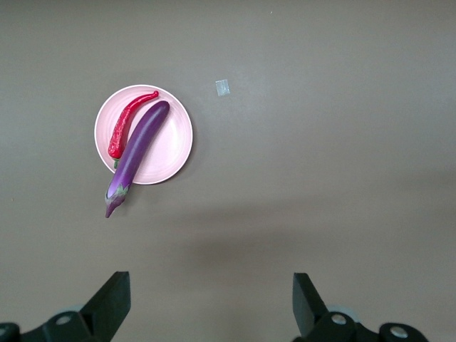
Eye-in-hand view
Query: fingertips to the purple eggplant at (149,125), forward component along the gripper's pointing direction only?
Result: 379 mm
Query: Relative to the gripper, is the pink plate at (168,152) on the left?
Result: Yes
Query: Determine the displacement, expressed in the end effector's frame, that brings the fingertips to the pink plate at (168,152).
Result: 118 mm left; 70 mm up; 413 mm forward
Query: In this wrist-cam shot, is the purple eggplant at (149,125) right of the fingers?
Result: No
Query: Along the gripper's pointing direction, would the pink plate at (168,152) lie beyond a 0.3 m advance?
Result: Yes
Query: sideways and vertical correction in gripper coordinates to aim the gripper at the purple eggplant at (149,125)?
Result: 145 mm left; 124 mm up
